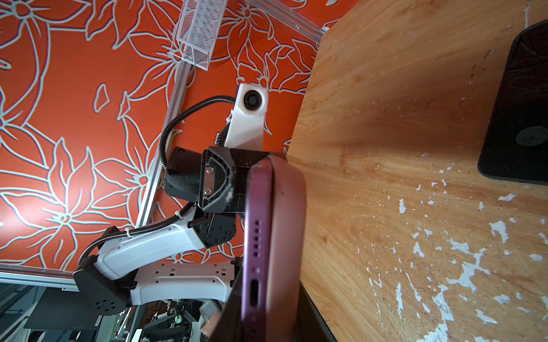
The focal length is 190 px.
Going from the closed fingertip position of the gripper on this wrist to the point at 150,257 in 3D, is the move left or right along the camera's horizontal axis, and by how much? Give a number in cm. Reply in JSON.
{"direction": "left", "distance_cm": 19.9}

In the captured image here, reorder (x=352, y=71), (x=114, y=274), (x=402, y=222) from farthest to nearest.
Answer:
(x=352, y=71), (x=114, y=274), (x=402, y=222)

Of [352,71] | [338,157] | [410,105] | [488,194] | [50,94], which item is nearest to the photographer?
[488,194]

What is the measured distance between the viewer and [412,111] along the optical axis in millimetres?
301

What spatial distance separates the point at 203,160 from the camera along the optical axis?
0.722 feet

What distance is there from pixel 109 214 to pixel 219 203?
0.66 m

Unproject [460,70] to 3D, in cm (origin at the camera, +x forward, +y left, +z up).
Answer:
(25.3, -25.5, 11.7)

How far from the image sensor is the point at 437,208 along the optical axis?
23.6 centimetres

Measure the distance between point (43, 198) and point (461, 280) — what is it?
95.9 centimetres

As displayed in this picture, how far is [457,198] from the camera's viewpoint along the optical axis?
0.724 feet

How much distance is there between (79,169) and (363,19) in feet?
3.01

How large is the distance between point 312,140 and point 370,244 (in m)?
0.33

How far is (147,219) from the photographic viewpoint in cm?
64.9

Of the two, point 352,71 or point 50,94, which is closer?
point 352,71

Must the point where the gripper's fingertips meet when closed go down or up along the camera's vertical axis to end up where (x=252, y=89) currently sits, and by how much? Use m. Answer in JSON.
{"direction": "up", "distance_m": 0.131}

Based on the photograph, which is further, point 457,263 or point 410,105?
point 410,105

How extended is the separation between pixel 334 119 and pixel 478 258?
363 mm

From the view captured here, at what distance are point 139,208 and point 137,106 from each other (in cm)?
31.8

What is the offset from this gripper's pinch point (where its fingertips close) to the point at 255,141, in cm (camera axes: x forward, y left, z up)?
(14.0, 1.5, 7.8)

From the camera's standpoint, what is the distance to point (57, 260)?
0.61 m

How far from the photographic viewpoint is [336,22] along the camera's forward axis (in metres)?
0.65

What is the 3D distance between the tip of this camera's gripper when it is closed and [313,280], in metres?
0.37

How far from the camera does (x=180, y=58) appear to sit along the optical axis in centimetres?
64.1

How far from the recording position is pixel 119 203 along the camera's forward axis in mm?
638

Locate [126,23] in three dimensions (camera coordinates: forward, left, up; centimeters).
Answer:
(59.1, 43.6, 41.0)

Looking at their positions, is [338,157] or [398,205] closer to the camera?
[398,205]

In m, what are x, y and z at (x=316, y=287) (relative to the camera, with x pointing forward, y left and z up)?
(0.391, -0.099, -0.234)
